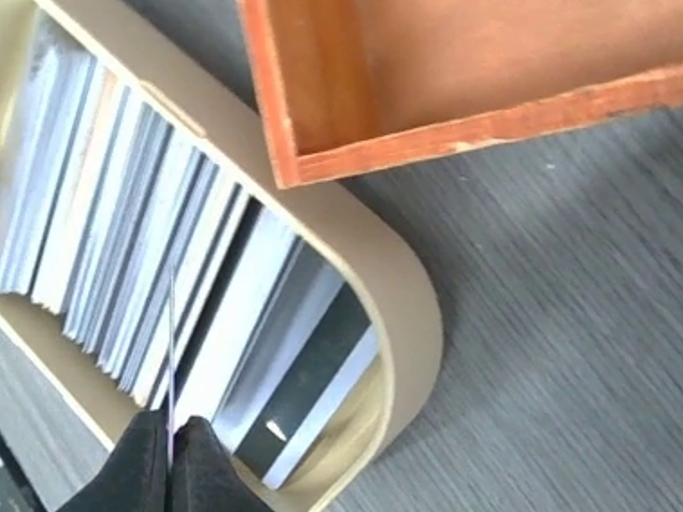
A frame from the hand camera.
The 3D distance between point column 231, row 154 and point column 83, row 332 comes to 8.3 centimetres.
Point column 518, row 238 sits 20.9 centimetres from the camera.
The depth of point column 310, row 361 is 22.6 centimetres.
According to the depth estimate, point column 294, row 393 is 23.0 centimetres from the camera.
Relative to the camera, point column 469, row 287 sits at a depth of 21.7 centimetres.
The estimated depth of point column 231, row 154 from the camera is 19.5 centimetres.
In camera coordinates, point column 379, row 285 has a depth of 18.8 centimetres.
